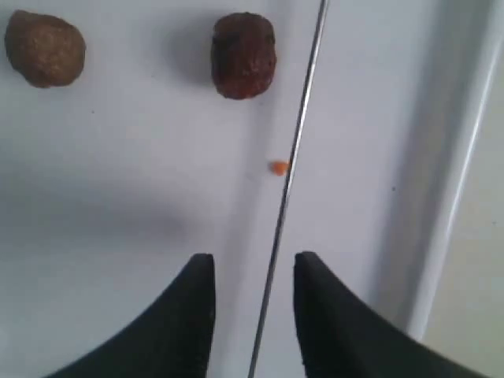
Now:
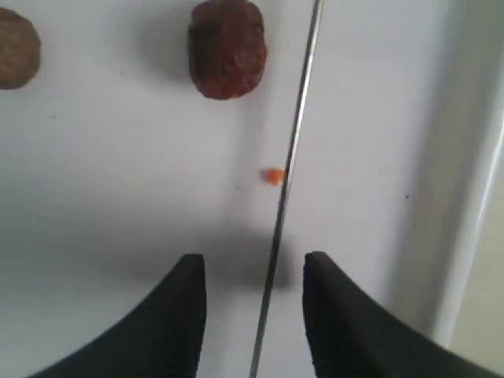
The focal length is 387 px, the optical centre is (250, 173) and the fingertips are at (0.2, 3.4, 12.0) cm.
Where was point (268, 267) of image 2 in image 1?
[270, 261]
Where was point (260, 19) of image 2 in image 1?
[272, 32]
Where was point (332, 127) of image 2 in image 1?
[330, 126]
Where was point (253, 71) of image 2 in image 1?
[264, 76]
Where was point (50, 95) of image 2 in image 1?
[90, 93]
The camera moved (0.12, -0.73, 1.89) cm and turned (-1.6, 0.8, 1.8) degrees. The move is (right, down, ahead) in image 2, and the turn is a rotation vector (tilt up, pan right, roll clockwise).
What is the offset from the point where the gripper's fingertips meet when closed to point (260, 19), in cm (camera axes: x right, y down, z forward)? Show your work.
Same point in image 1: (272, 32)
Lens distortion: small
Corrected for the turn = (272, 32) rotated by (1.6, -0.8, -1.8) degrees = (262, 19)
Disparity in x = 262 − 260 = 2 px, too small to triangulate
Depth by eye ≈ 10.2 cm
Right of the camera = (x − centre x) × depth / focal length = (260 − 250) × 10.2 / 387 = 0.3 cm
Down from the camera = (y − centre y) × depth / focal length = (19 − 173) × 10.2 / 387 = -4.1 cm
Offset = (right, down, depth) − fingertips = (0.3, -4.1, 10.2) − (0.2, 3.4, 12.0) = (0.1, -7.5, -1.8) cm
Would the fingertips close on that exact spot? no
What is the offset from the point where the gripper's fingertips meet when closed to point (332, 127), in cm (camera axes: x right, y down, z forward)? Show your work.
Same point in image 1: (330, 126)
Lens distortion: small
Corrected for the turn = (330, 126) rotated by (1.6, -0.8, -1.8) degrees = (323, 113)
Disparity in y = 113 − 127 = -14 px
Pixels from centre = 113 − 173 = -60 px
Depth = (focal length × move down − pixels from centre × move ahead) / disparity = (387 × (-0.73) − (-60) × 1.89) / (-14) = (-282.51 − (-113.4)) / (-14) = -169.11 / (-14) = 12.1 cm
Right of the camera = (x − centre x) × depth / focal length = (332 − 250) × 12.1 / 387 = 2.6 cm
Down from the camera = (y − centre y) × depth / focal length = (127 − 173) × 12.1 / 387 = -1.4 cm
Offset = (right, down, depth) − fingertips = (2.6, -1.4, 12.1) − (0.2, 3.4, 12.0) = (2.4, -4.8, 0.1) cm
Would the fingertips close on that exact spot? no
